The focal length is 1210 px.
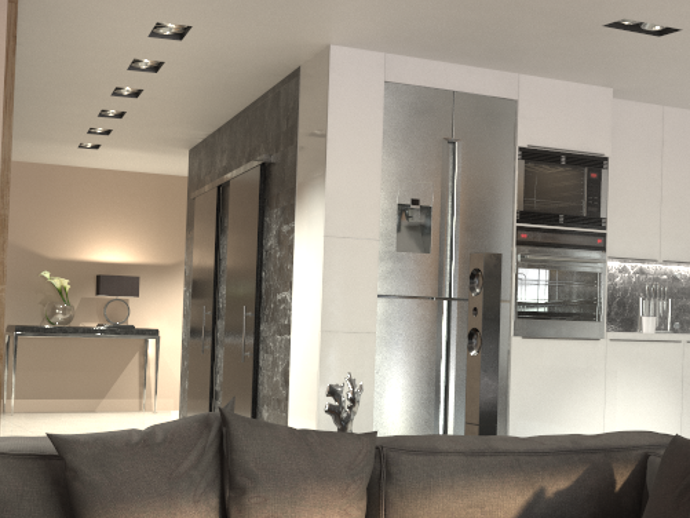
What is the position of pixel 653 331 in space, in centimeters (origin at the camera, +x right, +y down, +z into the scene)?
(202, 47, 778)

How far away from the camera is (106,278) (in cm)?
1243

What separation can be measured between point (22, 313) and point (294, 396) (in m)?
6.20

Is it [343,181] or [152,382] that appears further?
[152,382]

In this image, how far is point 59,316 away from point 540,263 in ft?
21.3

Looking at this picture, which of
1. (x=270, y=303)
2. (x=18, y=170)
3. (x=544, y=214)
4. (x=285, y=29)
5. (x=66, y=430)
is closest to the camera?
(x=285, y=29)

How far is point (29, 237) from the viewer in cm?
1247

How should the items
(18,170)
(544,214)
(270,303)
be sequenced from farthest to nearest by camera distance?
(18,170)
(270,303)
(544,214)

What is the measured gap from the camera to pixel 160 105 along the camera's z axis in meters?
8.75

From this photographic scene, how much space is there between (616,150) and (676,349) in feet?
4.34

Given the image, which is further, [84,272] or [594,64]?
[84,272]

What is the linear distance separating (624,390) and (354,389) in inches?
144

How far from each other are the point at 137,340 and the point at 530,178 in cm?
678

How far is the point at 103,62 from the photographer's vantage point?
735 cm

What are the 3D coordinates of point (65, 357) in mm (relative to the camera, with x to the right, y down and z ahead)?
(-2822, 1004, 12578)

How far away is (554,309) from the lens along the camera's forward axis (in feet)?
23.4

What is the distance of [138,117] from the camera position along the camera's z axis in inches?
369

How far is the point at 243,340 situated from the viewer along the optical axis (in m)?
7.96

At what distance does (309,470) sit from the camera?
3.07 m

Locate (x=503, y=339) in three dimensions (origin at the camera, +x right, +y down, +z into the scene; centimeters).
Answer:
(92, 47, 699)

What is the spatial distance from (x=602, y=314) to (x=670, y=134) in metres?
1.42

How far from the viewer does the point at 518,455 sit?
348 centimetres

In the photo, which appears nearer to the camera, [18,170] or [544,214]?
[544,214]
